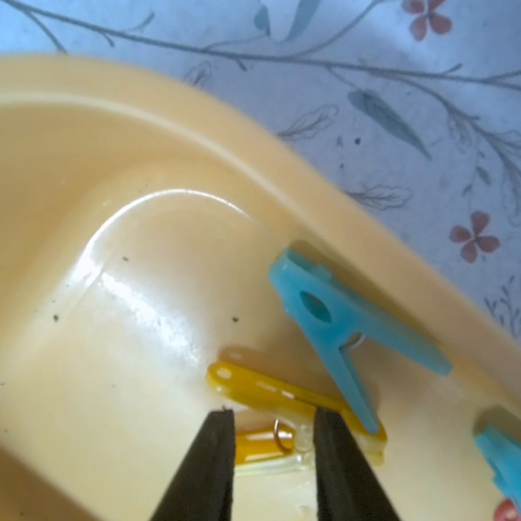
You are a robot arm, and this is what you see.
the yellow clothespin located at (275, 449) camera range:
117 millimeters
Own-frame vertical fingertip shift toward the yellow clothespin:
Down
